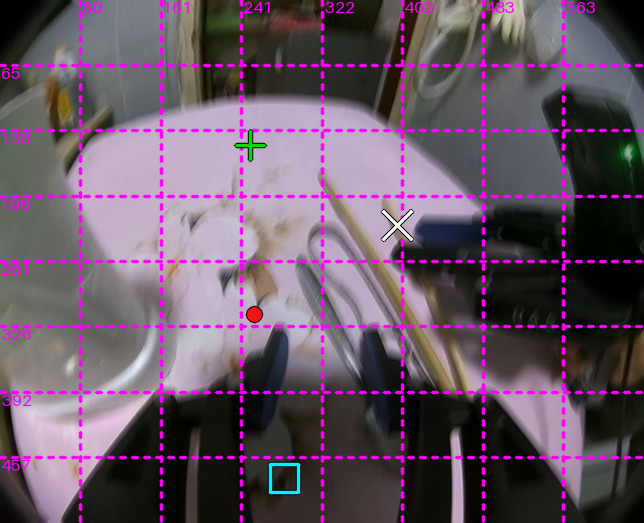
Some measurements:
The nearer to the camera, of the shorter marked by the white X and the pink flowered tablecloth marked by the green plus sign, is the shorter.
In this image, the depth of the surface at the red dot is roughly 5.0 inches.
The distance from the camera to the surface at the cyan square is 3.2 inches.
